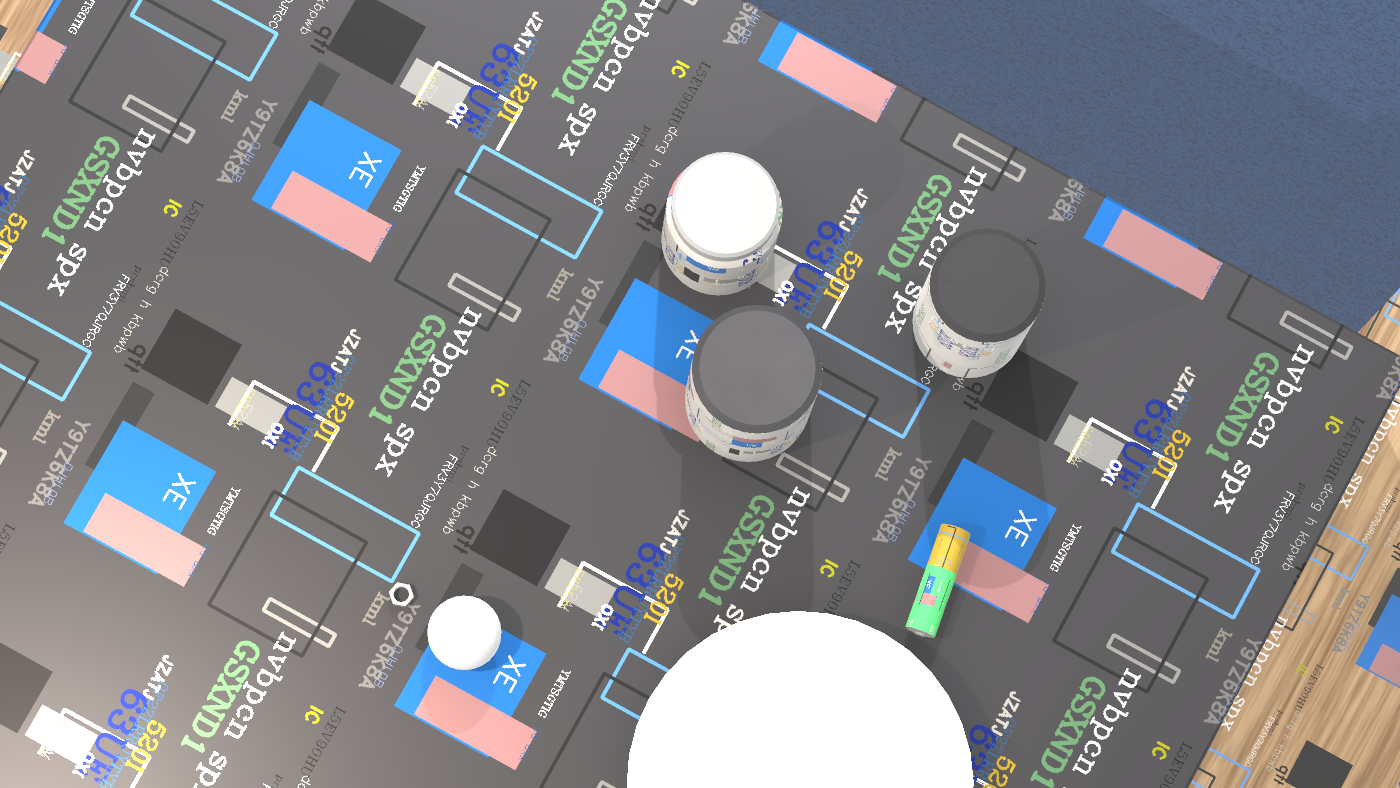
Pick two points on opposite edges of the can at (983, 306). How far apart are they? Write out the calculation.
True span ≈ 6.4 cm
Edge pixels: (927, 278), (1029, 329)
Span in pixels = √((1029 − 927)² + (329 − 278)²) = 114 px
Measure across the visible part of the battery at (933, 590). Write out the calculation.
True span ≈ 6.7 cm
Edge pixels: (919, 634), (956, 526)
Span in pixels = √((956 − 919)² + (634 − 526)²) = 114 px
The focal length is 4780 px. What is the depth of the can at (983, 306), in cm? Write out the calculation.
Distance from the camera = focal length × true span ÷ span in pixels = 4780 × 6.4 ÷ 114 = 268.4 cm
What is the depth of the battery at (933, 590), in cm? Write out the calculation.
Distance from the camera = focal length × true span ÷ span in pixels = 4780 × 6.7 ÷ 114 = 280.9 cm
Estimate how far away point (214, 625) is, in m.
2.777
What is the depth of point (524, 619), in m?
2.785
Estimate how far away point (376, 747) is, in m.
2.768
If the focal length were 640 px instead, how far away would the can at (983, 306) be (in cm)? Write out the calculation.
Distance from the camera = focal length × true span ÷ span in pixels = 640 × 6.4 ÷ 114 = 35.9 cm
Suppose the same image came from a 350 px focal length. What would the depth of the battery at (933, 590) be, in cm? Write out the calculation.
Distance from the camera = focal length × true span ÷ span in pixels = 350 × 6.7 ÷ 114 = 20.6 cm
